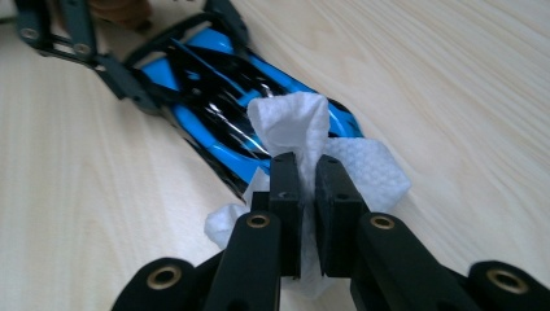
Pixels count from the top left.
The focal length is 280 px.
How much is the distance from the point at column 410, row 82 to the white wipe at column 292, row 122? Report lengths in cm. Number only.
=> 10.7
How much is the distance from the point at column 440, row 175 to the point at column 116, row 162? Report lengths in cm. Number only.
=> 17.9
How much is the distance from the point at column 200, row 214 to the point at column 336, row 293? Report lengths in cm. Number only.
=> 7.6
How much is the distance from the point at column 454, row 18 to the point at column 23, row 205? Report lengths in cm. Number only.
=> 30.3
From the camera, how far is the point at column 410, row 82? Report lengths in cm. Number only.
=> 17.5
Compare the depth of the point at column 200, row 214 and the white wipe at column 292, row 122; which is closer to the camera?
=> white wipe at column 292, row 122
Compute the depth of the point at column 116, row 162 in camera coordinates. Report lengths in cm. Number only.
=> 16.7
In this image, is the point at column 440, row 175 over 9 centimetres away from the camera? Yes or no?
=> yes
